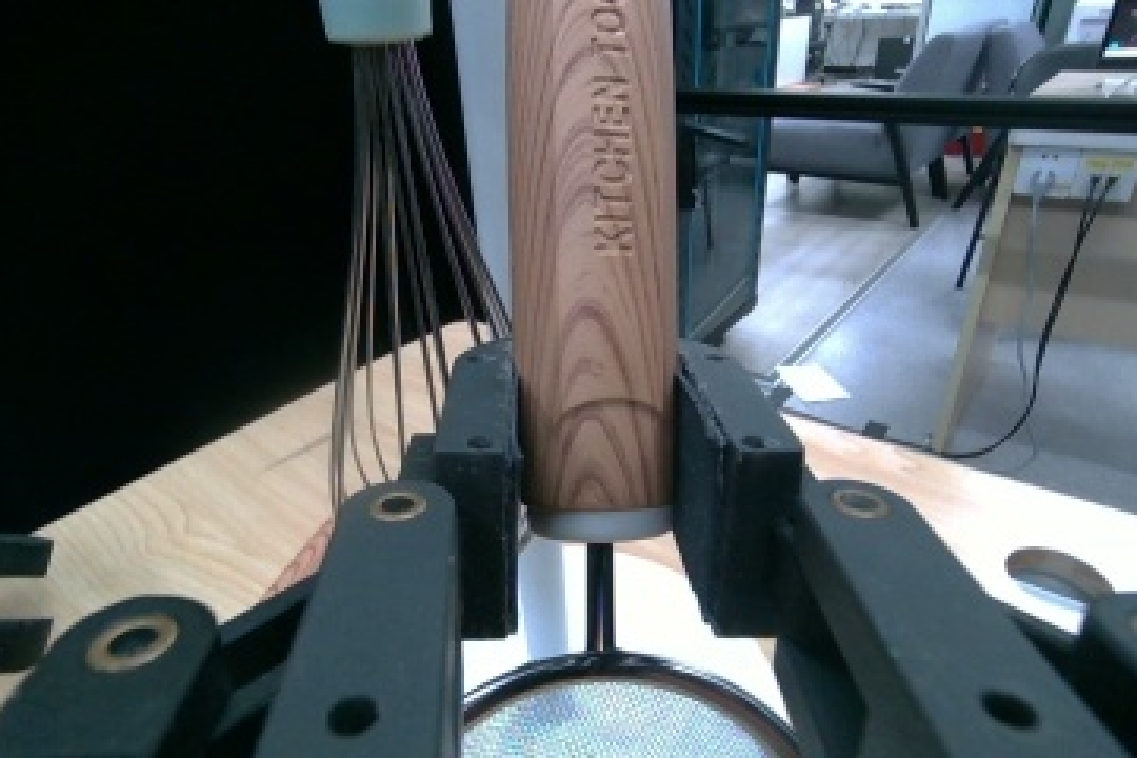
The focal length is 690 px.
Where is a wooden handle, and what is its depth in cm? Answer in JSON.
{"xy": [592, 45], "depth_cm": 9.0}
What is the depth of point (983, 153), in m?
3.327
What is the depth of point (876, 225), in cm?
298.2
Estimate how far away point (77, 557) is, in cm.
44.0
